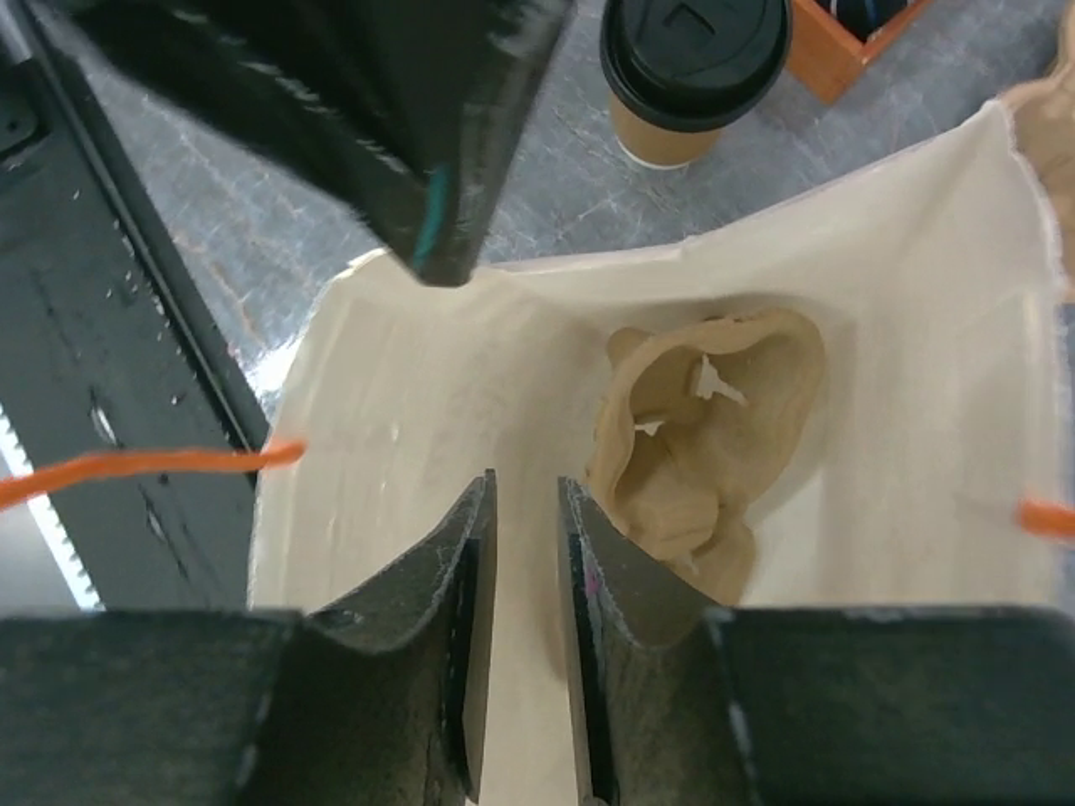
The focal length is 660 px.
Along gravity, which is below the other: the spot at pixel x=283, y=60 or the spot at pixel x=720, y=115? spot at pixel x=720, y=115
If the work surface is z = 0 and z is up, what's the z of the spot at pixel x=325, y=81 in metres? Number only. 0.298
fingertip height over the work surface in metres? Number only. 0.239
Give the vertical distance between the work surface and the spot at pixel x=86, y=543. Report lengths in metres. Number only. 0.000
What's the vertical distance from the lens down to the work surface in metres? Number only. 0.389
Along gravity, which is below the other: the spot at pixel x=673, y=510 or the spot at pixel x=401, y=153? spot at pixel x=673, y=510
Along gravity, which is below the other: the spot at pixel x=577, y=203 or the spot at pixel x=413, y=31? spot at pixel x=577, y=203
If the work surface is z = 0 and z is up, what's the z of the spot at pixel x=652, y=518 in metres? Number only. 0.089
